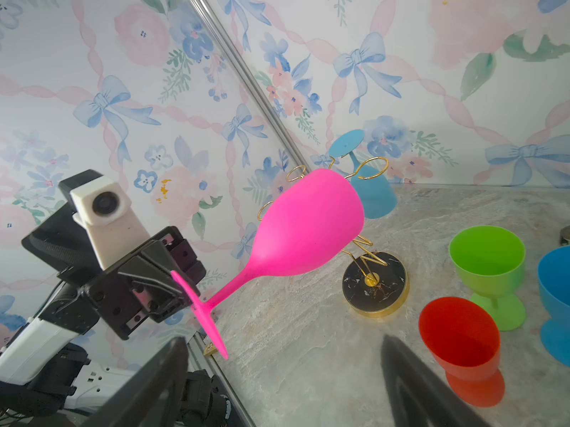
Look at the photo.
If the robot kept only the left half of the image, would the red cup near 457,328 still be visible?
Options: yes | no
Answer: no
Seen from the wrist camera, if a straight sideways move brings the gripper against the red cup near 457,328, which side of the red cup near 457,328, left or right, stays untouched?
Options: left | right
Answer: right
